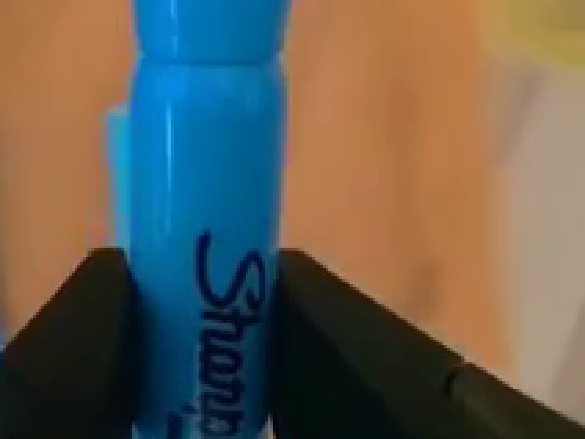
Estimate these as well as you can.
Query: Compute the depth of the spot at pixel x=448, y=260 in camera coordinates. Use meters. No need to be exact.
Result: 0.32 m
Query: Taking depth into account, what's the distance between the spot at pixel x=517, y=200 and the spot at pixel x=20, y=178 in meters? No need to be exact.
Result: 0.17 m
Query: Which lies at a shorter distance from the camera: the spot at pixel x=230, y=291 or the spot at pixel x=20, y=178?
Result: the spot at pixel x=230, y=291
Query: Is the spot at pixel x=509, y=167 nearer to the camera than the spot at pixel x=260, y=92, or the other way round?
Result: the spot at pixel x=260, y=92
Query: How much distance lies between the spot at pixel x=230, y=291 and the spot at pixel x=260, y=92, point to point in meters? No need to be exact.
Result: 0.02 m
